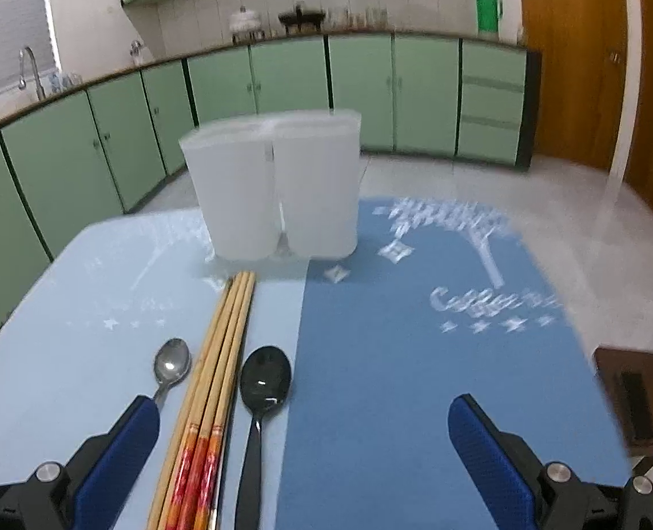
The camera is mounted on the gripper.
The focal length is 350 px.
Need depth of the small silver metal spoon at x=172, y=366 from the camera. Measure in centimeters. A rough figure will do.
about 22 cm
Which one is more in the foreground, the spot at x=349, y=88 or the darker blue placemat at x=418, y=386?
the darker blue placemat at x=418, y=386
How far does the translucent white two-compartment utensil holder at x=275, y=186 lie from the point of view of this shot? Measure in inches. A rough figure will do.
about 12 in
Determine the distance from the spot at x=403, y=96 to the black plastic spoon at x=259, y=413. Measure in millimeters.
about 1966 mm
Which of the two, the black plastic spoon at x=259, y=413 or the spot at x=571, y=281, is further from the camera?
the spot at x=571, y=281
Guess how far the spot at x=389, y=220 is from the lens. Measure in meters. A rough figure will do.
about 0.38 m
